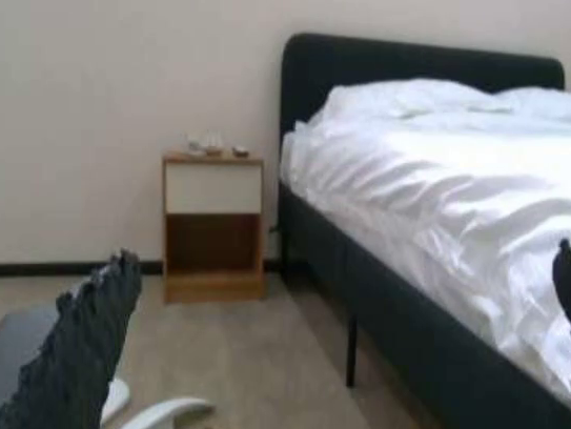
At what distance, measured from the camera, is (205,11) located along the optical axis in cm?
225.0

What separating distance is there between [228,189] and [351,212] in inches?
28.94

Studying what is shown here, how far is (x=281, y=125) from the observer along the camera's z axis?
2.355m

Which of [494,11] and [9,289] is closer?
[9,289]

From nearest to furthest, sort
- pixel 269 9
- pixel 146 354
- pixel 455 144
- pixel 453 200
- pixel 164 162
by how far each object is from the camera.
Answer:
1. pixel 453 200
2. pixel 455 144
3. pixel 146 354
4. pixel 164 162
5. pixel 269 9

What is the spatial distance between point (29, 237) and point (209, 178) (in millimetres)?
851

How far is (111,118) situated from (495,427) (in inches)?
74.33

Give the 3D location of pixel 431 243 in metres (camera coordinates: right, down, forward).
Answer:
(0.276, 0.042, 0.952)

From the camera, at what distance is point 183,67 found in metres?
2.262

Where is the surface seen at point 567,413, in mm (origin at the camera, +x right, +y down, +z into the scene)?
(357, 189, 614)

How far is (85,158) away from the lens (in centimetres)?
222.7

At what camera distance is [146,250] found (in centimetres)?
231.2

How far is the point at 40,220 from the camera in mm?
2221

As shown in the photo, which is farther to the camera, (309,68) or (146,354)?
(309,68)

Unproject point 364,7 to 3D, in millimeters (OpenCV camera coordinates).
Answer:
(363, -704, 2388)

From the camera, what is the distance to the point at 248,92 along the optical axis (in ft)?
7.644

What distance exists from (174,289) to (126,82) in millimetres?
702

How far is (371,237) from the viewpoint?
1.275m

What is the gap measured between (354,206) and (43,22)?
149.1 cm

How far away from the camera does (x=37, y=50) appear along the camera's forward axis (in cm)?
214.4

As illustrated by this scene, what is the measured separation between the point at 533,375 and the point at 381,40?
186.7cm

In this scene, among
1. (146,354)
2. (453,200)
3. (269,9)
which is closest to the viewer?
(453,200)

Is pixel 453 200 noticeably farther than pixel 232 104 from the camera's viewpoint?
No
